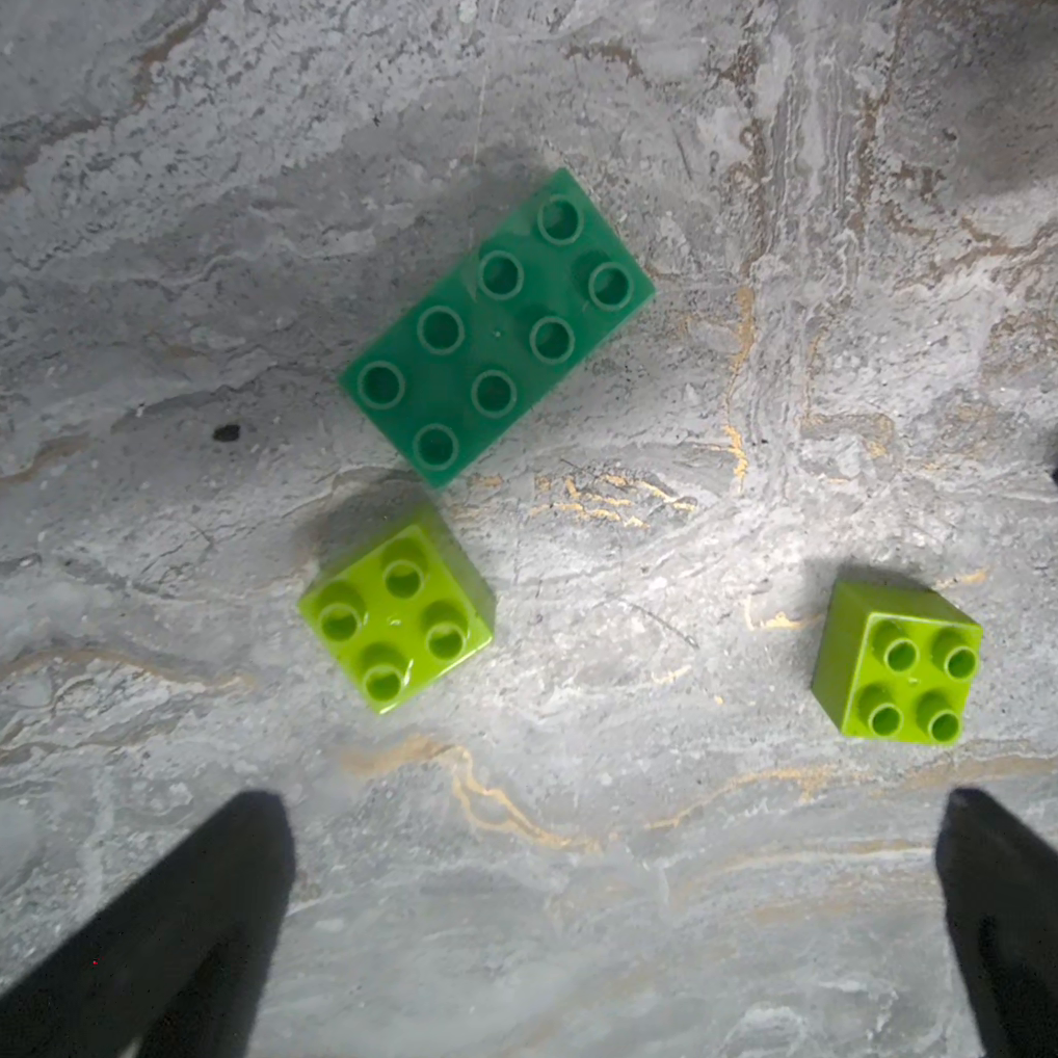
**Question:** To put the lime brick at 903,646 dead centre, is aiming the camera a bit more to the left the correct fix?
**Answer:** no

**Question:** Using only one horizontal arrow key, which one, left or right, walks a crosshair from the dark-green rectangular plastic brick at 550,283 onto the lime brick at 903,646?
**Answer:** right

**Question:** If fog creeps into the image from the top edge, which of the dark-green rectangular plastic brick at 550,283 or the lime brick at 903,646 is swallowed first?
**Answer:** the dark-green rectangular plastic brick

**Question:** A curtain is raised over the photo from its bottom edge. Which of the lime brick at 903,646 or the dark-green rectangular plastic brick at 550,283 gets covered first?
**Answer:** the lime brick

